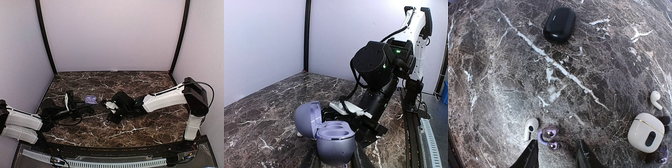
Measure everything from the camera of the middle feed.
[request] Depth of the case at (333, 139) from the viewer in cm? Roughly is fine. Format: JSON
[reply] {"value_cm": 7}
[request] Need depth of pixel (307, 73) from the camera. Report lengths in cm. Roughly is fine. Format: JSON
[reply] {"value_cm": 86}
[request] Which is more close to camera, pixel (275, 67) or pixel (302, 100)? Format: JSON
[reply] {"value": "pixel (302, 100)"}
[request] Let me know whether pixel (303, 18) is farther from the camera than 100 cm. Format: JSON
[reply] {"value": false}
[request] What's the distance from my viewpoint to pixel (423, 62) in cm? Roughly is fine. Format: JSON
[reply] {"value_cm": 61}
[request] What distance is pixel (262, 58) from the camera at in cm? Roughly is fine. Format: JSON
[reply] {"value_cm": 58}
